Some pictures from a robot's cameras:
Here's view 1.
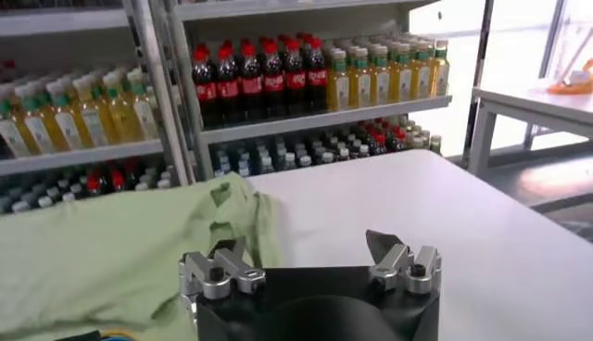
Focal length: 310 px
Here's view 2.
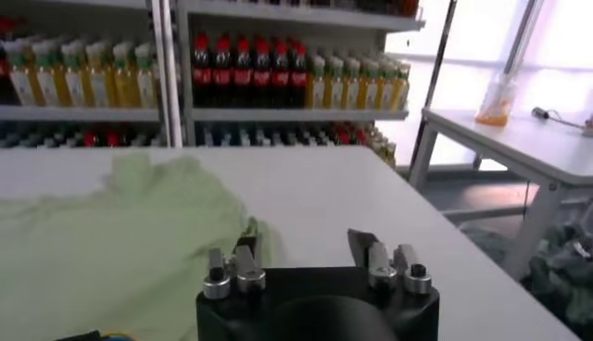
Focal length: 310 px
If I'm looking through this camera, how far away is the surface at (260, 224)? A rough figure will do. Approximately 17 inches.
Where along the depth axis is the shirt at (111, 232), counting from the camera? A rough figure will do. Approximately 15 inches.
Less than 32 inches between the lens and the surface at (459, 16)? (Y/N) N.
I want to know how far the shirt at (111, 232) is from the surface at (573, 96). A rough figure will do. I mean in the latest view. Approximately 119 inches.
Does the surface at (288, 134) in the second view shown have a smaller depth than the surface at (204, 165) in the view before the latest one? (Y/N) N.
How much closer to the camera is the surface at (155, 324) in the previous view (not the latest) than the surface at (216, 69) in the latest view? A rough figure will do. 33 inches.
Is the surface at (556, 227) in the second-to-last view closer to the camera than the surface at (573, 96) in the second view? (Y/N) Y.
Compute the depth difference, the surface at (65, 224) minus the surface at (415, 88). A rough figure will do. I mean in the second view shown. Approximately -59 inches.
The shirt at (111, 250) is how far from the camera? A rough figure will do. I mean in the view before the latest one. Approximately 13 inches.
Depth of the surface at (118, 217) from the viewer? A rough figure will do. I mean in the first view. Approximately 16 inches.
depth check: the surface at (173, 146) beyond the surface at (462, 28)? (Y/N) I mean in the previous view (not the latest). N.
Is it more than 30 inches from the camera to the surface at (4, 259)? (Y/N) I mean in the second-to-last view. N.
